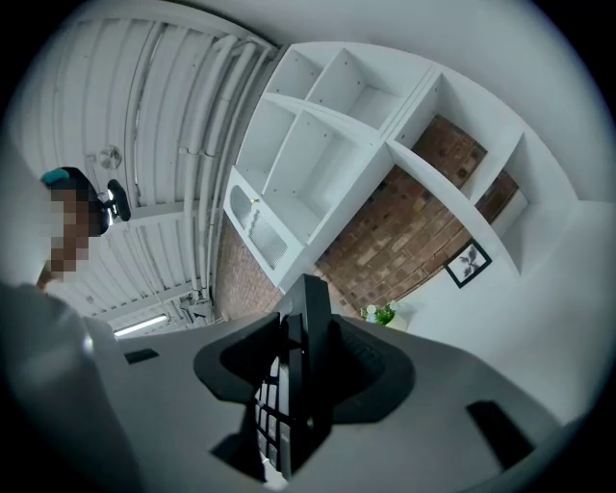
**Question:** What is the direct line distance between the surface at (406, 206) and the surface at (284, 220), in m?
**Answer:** About 0.521 m

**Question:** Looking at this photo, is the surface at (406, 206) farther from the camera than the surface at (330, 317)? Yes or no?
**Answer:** Yes

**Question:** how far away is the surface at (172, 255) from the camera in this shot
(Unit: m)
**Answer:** About 1.860 m

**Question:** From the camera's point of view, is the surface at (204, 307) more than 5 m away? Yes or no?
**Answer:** No

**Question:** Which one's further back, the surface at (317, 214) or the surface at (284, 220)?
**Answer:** The surface at (317, 214)

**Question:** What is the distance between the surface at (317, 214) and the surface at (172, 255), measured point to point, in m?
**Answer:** About 2.524 m

